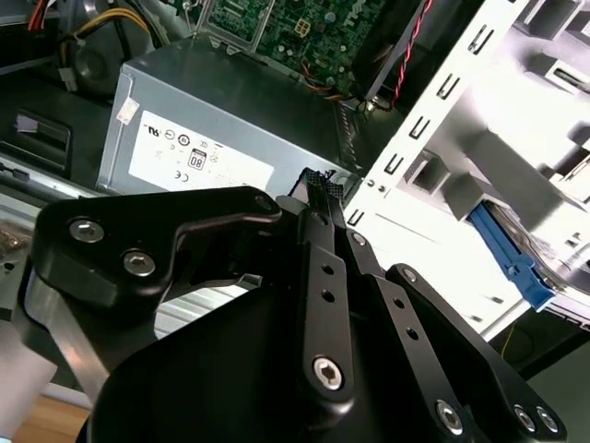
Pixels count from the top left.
the point at column 538, row 61/the point at column 81, row 217 closer to camera	The point at column 81, row 217
the point at column 332, row 289 depth	8.6 centimetres
depth of the point at column 523, row 329	163.3 centimetres
